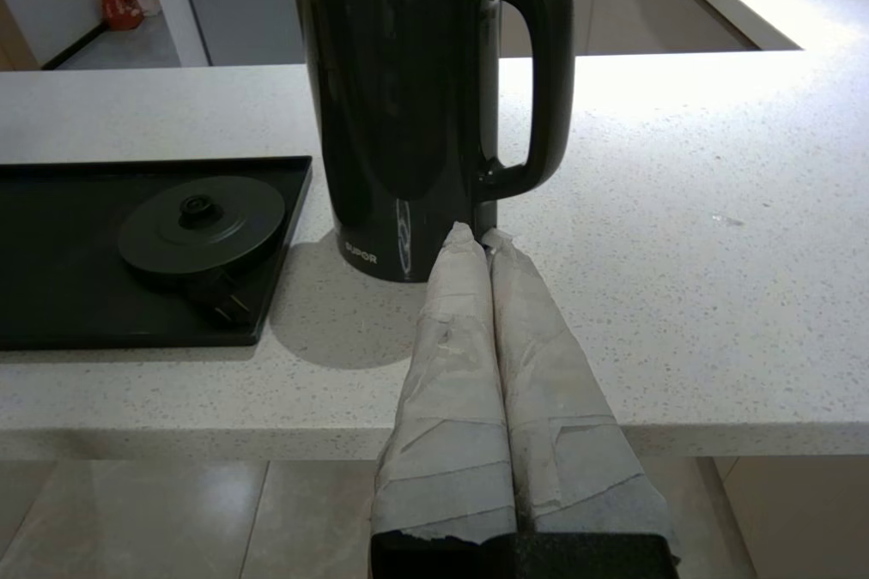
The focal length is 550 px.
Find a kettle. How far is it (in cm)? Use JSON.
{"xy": [396, 118], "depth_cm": 33.8}
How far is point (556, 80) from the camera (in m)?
0.305
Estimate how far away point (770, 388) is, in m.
0.352
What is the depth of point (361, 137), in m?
0.353
